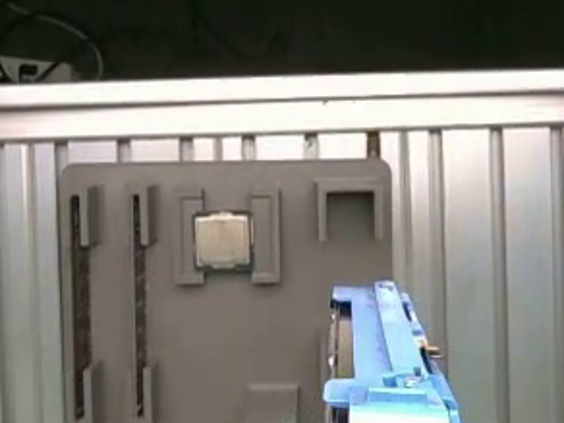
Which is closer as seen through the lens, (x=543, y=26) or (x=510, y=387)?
(x=510, y=387)

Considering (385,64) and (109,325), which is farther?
(385,64)

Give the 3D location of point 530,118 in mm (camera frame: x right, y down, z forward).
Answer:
(159, -59, 477)

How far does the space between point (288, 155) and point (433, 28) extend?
88.7cm

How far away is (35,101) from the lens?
49.0cm

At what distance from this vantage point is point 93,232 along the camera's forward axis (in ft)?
1.554

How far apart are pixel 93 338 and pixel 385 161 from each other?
0.212m

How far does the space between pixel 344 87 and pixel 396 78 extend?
3.4cm

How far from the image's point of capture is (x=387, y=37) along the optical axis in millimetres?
1289

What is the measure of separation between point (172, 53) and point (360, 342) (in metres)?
1.188

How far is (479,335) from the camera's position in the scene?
19.24 inches

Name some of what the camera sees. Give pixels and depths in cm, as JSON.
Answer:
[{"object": "disk", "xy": [394, 416], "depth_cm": 13.4}]

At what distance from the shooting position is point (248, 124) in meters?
0.485

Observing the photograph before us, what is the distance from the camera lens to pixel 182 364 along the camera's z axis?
1.604 feet

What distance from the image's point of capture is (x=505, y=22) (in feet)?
4.193

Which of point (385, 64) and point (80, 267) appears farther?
point (385, 64)

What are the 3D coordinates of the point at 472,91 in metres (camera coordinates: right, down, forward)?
(0.122, -0.076, 0.477)

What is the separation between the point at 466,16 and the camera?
1.280 meters
